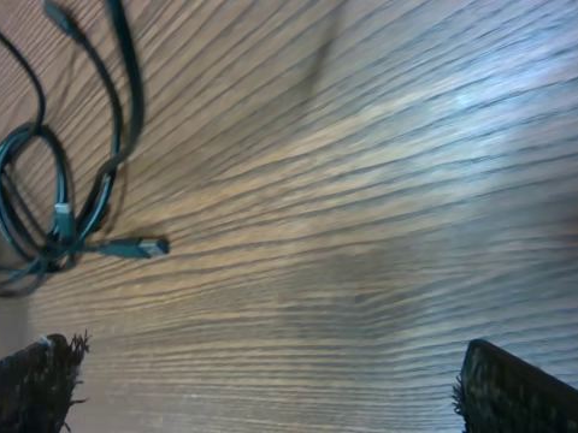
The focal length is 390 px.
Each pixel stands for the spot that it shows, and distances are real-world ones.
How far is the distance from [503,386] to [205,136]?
0.17m

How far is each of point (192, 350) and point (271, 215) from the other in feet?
0.34

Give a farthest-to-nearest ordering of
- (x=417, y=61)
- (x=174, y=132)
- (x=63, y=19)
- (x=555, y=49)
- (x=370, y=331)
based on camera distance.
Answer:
(x=63, y=19) → (x=174, y=132) → (x=370, y=331) → (x=417, y=61) → (x=555, y=49)

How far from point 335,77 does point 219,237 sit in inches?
3.91

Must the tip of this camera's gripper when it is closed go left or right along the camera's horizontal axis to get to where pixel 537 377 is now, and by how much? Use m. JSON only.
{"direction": "right", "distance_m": 0.050}

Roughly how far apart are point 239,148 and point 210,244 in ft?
0.18

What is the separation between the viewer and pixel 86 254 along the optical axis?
10.79 inches

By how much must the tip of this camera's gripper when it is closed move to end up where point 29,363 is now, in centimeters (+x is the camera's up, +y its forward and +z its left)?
(0.6, -2.1, 4.7)

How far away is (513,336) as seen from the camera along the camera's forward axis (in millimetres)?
143

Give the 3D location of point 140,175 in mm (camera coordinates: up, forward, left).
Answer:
(25, 232, 90)

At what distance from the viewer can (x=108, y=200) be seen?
0.25m

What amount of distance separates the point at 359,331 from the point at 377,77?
107mm

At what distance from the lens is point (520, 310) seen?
0.14 m

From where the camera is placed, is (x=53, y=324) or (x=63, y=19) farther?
(x=53, y=324)

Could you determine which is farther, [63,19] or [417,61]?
[63,19]

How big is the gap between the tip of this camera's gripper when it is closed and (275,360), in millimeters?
112

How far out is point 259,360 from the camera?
20.6cm

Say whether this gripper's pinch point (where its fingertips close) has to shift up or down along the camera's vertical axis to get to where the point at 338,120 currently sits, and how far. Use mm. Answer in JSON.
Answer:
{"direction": "up", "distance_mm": 74}

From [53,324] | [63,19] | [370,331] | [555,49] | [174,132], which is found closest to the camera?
[555,49]

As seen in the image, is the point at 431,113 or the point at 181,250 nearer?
the point at 431,113

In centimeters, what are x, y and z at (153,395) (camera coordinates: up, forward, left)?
(-12.0, 25.9, 9.1)

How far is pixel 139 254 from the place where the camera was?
0.786ft

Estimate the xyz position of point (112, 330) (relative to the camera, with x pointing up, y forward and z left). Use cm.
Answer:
(-8.0, 27.1, 12.5)

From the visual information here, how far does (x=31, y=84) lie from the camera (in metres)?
0.28

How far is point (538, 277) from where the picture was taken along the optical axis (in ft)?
0.45

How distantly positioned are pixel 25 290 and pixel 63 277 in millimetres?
67

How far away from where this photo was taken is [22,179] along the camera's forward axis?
306 mm
